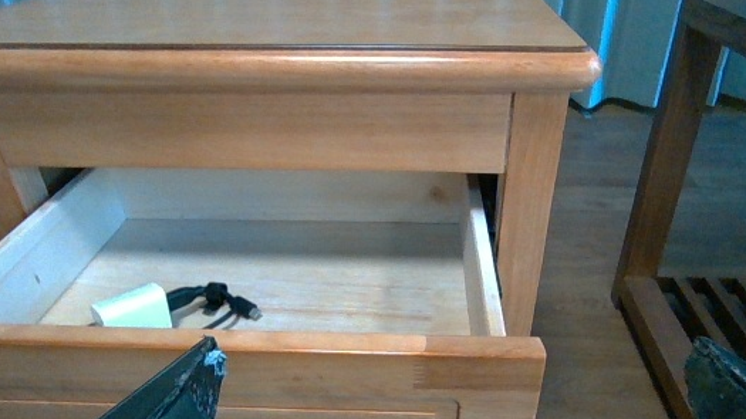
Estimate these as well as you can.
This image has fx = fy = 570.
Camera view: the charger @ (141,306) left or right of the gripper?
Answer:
Left
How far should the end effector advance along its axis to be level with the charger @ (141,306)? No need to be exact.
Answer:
Approximately 24 cm
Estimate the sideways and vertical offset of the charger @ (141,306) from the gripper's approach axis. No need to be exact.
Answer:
Left by 19 cm, down by 18 cm
